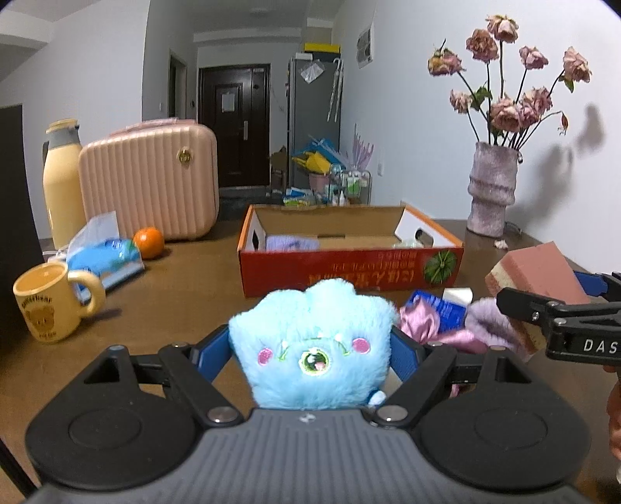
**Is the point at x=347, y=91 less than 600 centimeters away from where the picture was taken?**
Yep.

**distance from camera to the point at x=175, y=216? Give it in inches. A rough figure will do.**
21 inches, roughly.

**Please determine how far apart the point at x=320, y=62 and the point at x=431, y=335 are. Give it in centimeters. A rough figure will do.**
Somewhere around 318 centimeters.

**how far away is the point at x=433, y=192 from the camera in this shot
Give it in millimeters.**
1322 millimeters.

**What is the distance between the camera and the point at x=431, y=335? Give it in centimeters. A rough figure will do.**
It's about 26 centimeters away.

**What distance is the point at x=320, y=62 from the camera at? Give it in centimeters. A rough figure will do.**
I'd estimate 258 centimeters.

